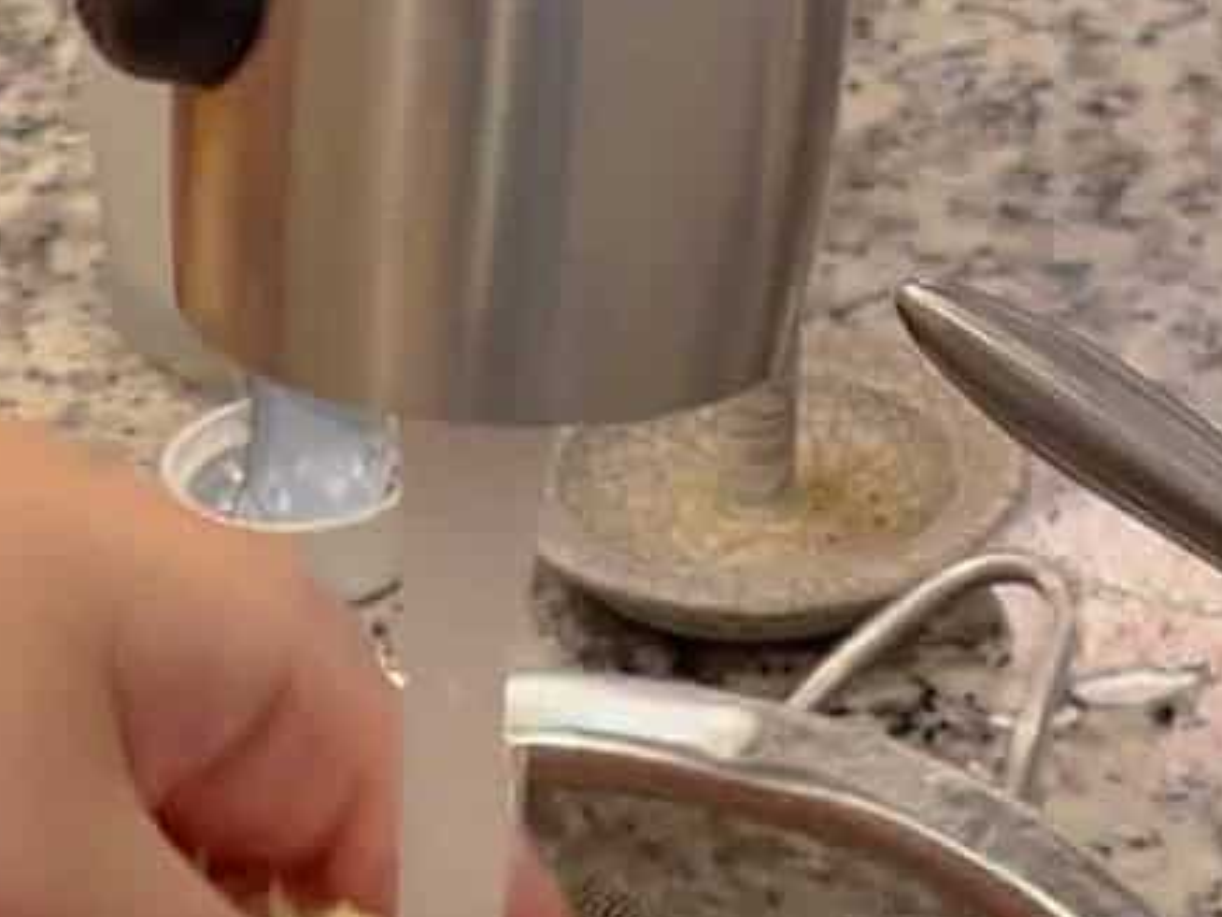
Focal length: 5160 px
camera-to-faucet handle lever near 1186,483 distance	62.0 centimeters.
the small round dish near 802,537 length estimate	6.9 centimeters.
